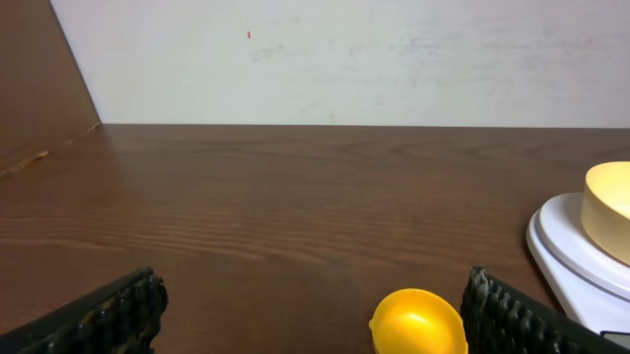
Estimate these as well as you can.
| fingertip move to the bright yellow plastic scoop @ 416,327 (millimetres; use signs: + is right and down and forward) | 74, 130, 90 |
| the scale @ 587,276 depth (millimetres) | 256 |
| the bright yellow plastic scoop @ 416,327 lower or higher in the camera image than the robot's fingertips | lower |
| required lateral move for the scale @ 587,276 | right |
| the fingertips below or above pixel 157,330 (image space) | above |
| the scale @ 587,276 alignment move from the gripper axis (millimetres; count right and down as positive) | 219, 113 |
